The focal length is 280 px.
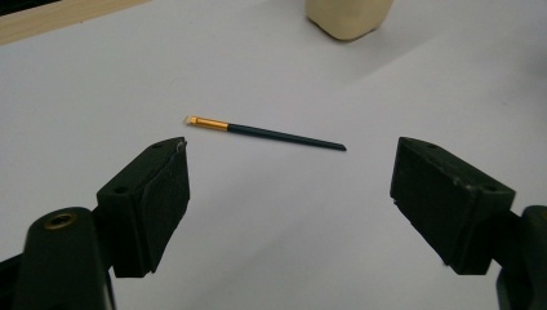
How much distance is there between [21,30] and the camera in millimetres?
354

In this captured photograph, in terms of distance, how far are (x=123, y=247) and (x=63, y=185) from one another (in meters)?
0.201

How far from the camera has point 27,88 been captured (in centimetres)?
27.6

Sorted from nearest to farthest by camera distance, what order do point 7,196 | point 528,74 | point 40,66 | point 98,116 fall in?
point 7,196
point 98,116
point 40,66
point 528,74

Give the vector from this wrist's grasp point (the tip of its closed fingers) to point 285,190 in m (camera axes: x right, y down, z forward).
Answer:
(0.005, 0.034, 0.125)

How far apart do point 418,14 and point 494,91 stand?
0.495 feet

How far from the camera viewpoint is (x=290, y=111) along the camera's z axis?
27.9 centimetres

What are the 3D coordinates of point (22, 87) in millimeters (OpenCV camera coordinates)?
(-249, -68, 276)

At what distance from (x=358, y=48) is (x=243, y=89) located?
155 mm

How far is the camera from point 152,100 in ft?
0.910

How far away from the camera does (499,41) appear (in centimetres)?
36.2

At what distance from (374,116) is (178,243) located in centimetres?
21.4

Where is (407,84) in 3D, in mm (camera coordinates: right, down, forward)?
(148, -78, 310)

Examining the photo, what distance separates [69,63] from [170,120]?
14.2cm

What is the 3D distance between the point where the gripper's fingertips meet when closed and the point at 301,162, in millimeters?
143

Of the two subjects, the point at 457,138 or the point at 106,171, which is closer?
the point at 106,171

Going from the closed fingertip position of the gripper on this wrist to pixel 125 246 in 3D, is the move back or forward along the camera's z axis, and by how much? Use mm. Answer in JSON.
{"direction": "back", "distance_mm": 37}

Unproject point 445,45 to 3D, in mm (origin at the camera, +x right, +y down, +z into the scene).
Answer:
(218, -138, 351)

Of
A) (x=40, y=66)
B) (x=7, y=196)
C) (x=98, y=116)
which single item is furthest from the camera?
(x=40, y=66)

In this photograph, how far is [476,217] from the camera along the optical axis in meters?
0.070

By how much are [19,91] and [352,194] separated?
13.08 inches

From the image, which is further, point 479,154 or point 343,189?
point 479,154

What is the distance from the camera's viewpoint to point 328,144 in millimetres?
257

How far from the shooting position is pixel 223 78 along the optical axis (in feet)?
0.980

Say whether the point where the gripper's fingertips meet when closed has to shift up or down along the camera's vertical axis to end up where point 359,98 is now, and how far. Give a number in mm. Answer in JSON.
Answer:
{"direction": "up", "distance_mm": 55}

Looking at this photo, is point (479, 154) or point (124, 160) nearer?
point (124, 160)

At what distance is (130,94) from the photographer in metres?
0.279
